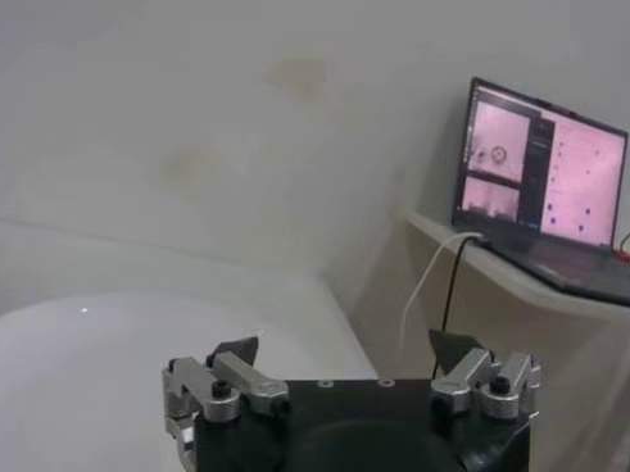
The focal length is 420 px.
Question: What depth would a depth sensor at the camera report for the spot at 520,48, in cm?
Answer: 75.0

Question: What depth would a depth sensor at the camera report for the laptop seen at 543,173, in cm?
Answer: 74.1

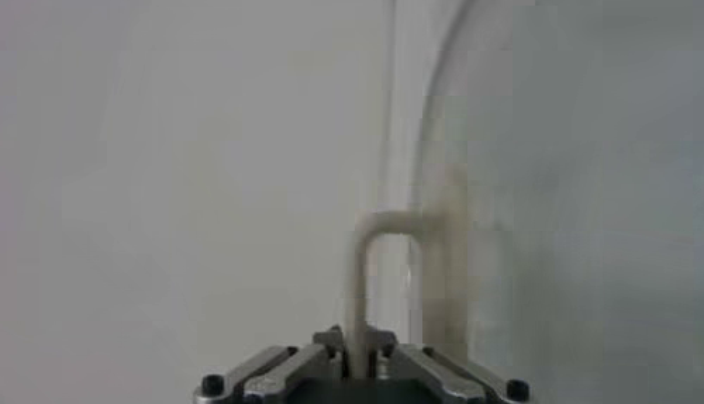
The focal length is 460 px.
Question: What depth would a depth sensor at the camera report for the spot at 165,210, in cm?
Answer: 49.4

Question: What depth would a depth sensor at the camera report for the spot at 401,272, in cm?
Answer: 43.0

